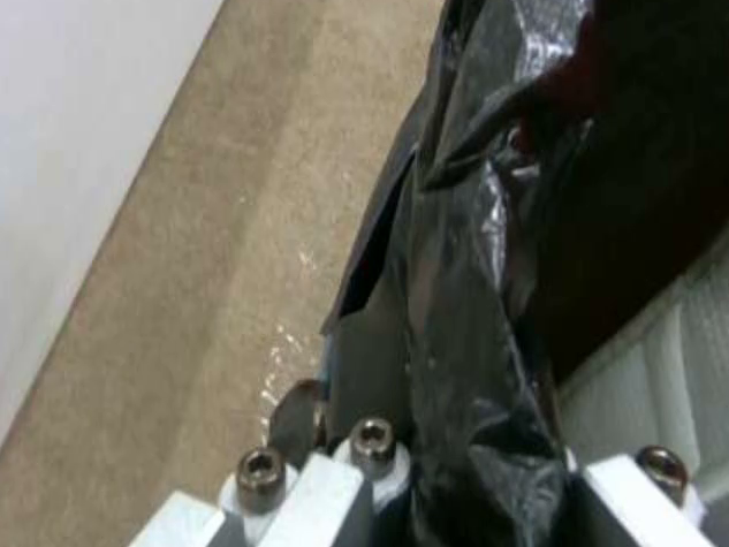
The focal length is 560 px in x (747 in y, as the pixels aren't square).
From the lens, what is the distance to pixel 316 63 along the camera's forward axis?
800 mm

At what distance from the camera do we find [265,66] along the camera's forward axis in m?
0.784

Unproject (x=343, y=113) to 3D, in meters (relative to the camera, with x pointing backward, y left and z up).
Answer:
(-0.765, 0.028, 0.159)

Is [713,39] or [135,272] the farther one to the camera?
[135,272]

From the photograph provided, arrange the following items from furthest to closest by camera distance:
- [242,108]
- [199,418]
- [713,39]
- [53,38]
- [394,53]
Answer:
1. [394,53]
2. [242,108]
3. [199,418]
4. [53,38]
5. [713,39]

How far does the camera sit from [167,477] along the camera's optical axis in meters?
0.519

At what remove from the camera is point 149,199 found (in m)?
0.658

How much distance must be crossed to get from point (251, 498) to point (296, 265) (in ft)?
1.834

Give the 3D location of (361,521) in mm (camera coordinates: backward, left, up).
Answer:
(-84, 1, -28)

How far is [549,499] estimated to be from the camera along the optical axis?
0.266 feet

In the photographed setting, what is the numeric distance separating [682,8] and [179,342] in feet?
1.700

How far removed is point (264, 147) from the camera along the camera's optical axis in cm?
71.8

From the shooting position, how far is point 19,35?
430 mm

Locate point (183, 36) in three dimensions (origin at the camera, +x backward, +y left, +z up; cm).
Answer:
(-71.1, 22.3, 21.9)

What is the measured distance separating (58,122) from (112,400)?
0.647 feet

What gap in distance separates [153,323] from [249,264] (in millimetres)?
112

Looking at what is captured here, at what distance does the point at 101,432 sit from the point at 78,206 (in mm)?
164

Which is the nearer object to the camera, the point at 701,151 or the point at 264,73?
the point at 701,151

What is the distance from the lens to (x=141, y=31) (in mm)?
609

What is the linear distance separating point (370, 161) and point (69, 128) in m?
0.349

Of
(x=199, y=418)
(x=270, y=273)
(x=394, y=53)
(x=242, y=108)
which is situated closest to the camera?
(x=199, y=418)

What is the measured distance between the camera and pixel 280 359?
588mm

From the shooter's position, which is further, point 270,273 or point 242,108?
point 242,108
